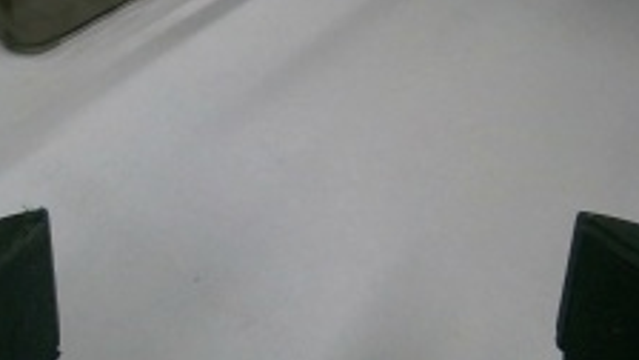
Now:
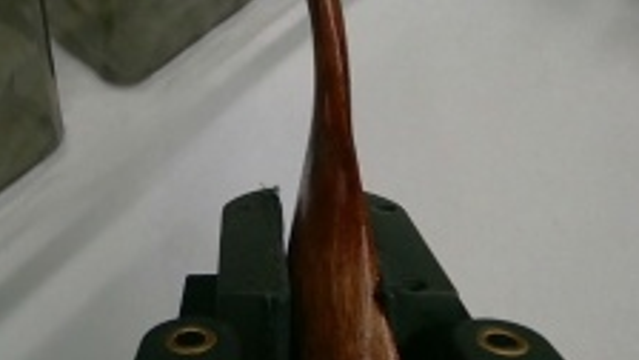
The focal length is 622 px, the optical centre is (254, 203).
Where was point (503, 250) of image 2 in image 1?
[430, 199]
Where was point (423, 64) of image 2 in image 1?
[348, 33]
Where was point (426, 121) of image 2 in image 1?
[349, 82]
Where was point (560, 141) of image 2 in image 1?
[493, 100]
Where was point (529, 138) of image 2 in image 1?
[459, 97]
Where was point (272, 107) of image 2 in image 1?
[185, 71]
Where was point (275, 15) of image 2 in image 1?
out of view
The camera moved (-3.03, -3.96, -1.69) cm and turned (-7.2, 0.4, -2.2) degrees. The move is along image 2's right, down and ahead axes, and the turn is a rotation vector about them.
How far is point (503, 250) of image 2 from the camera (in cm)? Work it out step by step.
In image 1: (430, 199)
Lens distortion: small
With the camera's turn undone = (430, 199) rotated by (7.2, -0.4, 2.2) degrees = (428, 127)
Parallax in y = 127 - 250 = -123 px
Pixels from centre = 127 - 203 = -76 px
Depth = (focal length × move down - pixels from centre × move ahead) / parallax = (622 × (-3.96) - (-76) × (-1.69)) / (-123) = (-2463.12 - 128.44) / (-123) = -2591.56 / (-123) = 21.1 cm
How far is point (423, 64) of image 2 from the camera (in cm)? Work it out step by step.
In image 1: (348, 33)
Lens distortion: small
With the camera's turn undone = (348, 33) rotated by (7.2, -0.4, 2.2) degrees = (356, -50)
Parallax in y = -50 - 64 = -114 px
Pixels from centre = -50 - 203 = -253 px
Depth = (focal length × move down - pixels from centre × move ahead) / parallax = (622 × (-3.96) - (-253) × (-1.69)) / (-114) = (-2463.12 - 427.57) / (-114) = -2890.69 / (-114) = 25.4 cm
